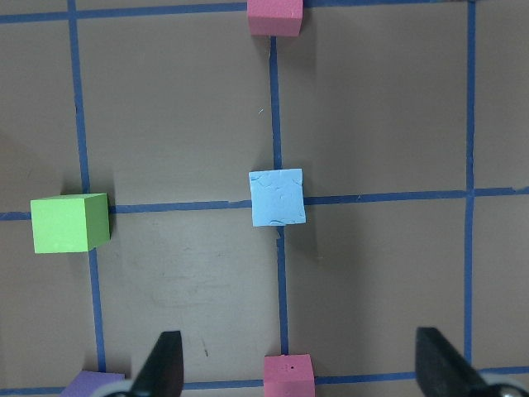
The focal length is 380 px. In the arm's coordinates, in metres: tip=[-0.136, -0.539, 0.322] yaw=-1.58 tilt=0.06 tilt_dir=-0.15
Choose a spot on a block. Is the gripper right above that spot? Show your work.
Block: pixel (70, 223)
Spot straight below the gripper: (276, 232)
Gap right in the image: about -0.229 m
Gap up in the image: about 0.024 m
Image right, in the arm's axes = (cos(yaw), sin(yaw)) = (cos(-1.58), sin(-1.58)) = (-0.009, -1.000)
Image up, in the arm's axes = (-sin(yaw), cos(yaw)) = (1.000, -0.009)
Move = gap right * image right + gap up * image up = -0.229 * (-0.009, -1.000) + 0.024 * (1.000, -0.009) = (0.026, 0.229) m
Target = tip + move = (-0.136, -0.539) + (0.026, 0.229) = (-0.110, -0.310) m
Length of the move = sqrt(0.026^2 + 0.229^2) = 0.230 m
Lined up (within 0.02 m)? 0.230 >= 0.02, so no
